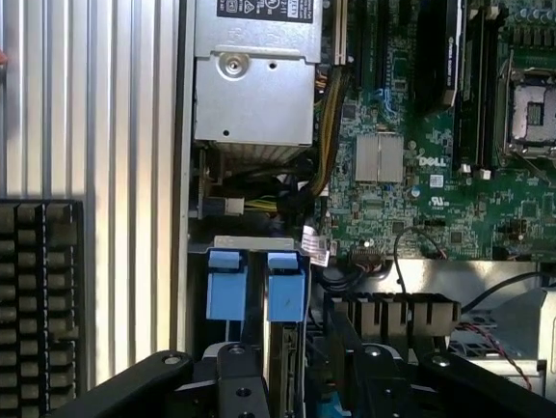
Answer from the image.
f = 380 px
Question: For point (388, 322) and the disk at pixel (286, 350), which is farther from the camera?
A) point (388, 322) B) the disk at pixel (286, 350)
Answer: A

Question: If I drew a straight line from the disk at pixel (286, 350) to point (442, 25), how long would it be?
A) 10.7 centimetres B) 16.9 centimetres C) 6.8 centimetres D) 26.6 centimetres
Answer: D

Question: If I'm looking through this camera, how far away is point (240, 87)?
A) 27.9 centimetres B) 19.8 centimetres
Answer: B

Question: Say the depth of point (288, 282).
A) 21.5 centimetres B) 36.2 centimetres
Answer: A

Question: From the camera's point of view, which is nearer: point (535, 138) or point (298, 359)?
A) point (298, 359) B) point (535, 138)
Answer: A

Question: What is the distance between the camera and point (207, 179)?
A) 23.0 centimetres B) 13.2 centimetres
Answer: A

